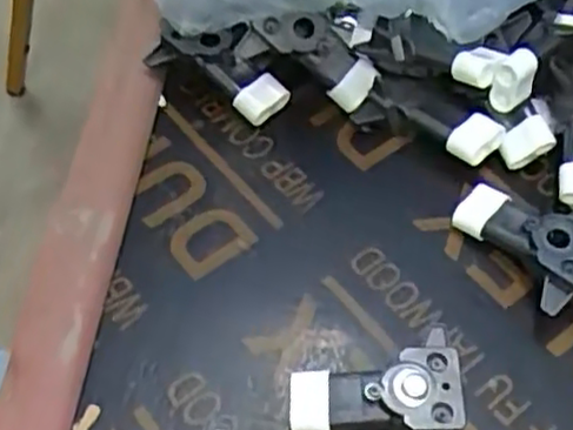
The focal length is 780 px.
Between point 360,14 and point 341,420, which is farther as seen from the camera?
point 360,14

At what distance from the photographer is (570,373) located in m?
0.323

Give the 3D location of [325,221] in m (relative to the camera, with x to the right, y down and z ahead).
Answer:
(0.018, 0.003, 0.362)

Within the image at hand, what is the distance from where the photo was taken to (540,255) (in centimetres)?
32.5

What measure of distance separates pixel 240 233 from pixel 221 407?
0.083m

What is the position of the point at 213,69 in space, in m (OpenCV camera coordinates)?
(-0.036, -0.072, 0.393)

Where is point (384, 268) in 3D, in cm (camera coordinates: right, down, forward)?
(4.4, 2.4, 34.9)

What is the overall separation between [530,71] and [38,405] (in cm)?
25.2

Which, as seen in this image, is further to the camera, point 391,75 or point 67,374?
point 391,75

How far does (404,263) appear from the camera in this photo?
0.350 metres

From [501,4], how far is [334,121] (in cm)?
9.7

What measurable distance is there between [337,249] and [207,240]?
5.9cm

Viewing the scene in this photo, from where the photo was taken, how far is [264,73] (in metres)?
0.389

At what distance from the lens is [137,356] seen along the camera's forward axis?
12.78 inches

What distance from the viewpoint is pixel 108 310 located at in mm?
336

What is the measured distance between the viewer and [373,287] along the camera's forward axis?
34.5cm

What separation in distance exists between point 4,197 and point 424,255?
43.32 inches

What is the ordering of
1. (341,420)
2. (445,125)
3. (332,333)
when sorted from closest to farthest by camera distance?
(341,420)
(332,333)
(445,125)

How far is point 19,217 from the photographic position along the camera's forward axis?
1.307m

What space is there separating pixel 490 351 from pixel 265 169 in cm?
13.6

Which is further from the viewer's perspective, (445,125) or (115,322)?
(445,125)

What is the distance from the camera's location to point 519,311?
341mm

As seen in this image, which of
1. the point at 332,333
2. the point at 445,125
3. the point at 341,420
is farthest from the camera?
the point at 445,125
